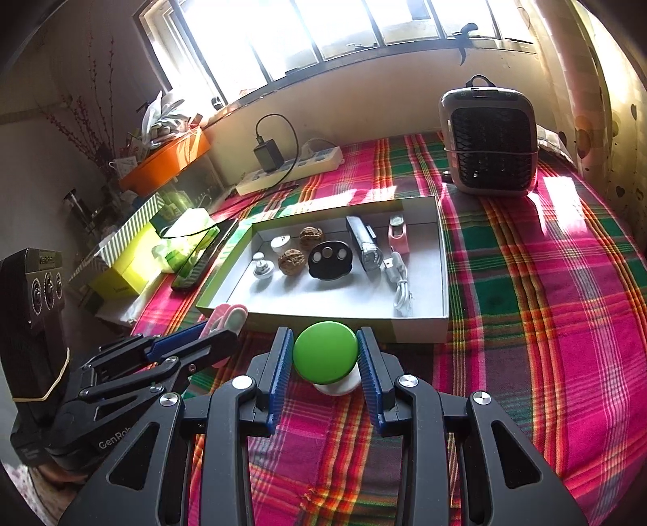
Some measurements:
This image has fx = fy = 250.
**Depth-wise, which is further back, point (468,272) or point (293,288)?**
Comparing point (293,288) and point (468,272), the more distant object is point (293,288).

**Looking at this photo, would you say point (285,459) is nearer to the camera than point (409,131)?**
Yes

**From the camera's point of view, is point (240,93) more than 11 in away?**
Yes

